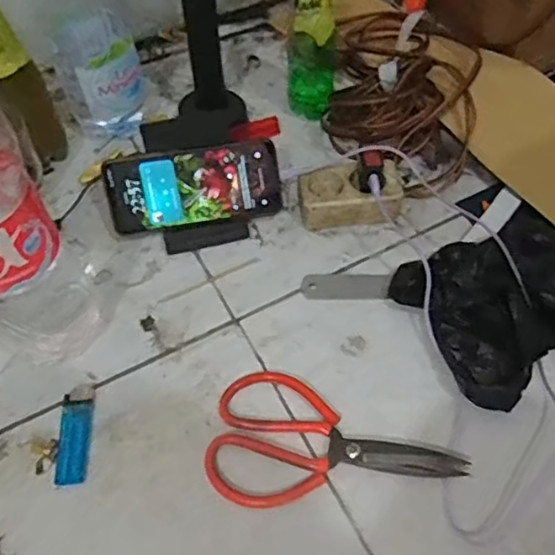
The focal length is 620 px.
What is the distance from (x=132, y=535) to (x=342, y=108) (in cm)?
46.8

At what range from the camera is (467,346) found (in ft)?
1.787

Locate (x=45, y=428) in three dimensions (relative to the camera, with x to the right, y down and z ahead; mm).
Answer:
(-196, 129, 549)

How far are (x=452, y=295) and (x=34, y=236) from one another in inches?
13.94

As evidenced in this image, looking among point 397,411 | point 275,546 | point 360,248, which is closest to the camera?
point 275,546

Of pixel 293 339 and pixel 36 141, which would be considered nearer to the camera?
pixel 293 339

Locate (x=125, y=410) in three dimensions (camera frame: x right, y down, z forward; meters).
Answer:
(-0.131, 0.117, 0.558)

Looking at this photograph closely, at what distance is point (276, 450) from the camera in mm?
530

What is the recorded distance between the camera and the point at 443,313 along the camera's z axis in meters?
0.564

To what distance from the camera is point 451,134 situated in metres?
0.697

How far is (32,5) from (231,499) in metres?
0.484

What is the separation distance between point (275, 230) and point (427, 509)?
0.311m

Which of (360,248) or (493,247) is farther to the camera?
(360,248)

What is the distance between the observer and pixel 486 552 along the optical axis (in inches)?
18.93

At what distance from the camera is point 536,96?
0.686 metres

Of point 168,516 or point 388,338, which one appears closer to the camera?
point 168,516

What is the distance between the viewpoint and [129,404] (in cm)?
56.1

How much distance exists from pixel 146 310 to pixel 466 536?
35.0 cm

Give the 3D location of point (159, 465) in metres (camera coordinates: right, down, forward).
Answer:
(-0.098, 0.158, 0.533)

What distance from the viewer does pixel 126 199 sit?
627mm

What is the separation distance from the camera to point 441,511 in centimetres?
49.9

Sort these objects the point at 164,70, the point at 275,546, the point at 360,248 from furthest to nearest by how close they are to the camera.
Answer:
the point at 164,70
the point at 360,248
the point at 275,546

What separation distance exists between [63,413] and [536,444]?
40.8cm
